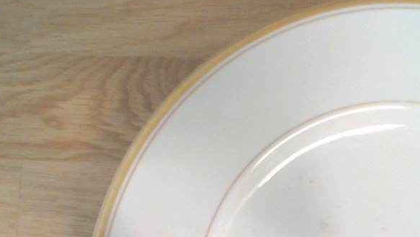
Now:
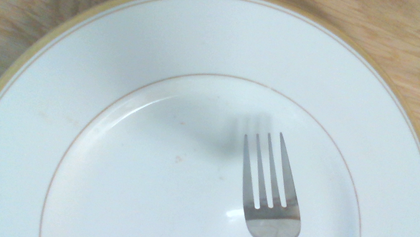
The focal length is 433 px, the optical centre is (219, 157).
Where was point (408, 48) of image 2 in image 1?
out of view
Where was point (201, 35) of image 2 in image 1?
[299, 73]
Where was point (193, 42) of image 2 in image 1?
[293, 85]
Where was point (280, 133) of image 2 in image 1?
out of view
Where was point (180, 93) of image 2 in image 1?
[297, 148]
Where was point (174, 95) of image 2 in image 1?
[291, 152]
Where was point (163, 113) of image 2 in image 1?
[287, 177]
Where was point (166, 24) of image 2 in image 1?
[257, 78]
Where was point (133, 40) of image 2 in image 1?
[227, 110]
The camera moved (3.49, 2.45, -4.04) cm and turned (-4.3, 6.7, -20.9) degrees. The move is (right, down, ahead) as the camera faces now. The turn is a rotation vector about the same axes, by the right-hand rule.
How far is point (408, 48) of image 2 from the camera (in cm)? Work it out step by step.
Match in image 1: out of view, so can't triangulate
Depth by eye ≈ 26.0 cm
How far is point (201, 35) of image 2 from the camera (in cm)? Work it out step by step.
Match in image 1: (299, 73)
Lens distortion: small
With the camera's turn undone = (299, 73) rotated by (4.3, -6.7, 20.9) degrees = (280, 66)
Disparity in x = 280 - 201 = 79 px
Pixels from centre = 280 - 219 = 61 px
Depth = (focal length * move right - pixels from centre * move ahead) / disparity = (433 * 3.49 - 61 * (-4.04)) / 79 = (1511.17 - (-246.44)) / 79 = 1757.61 / 79 = 22.2 cm
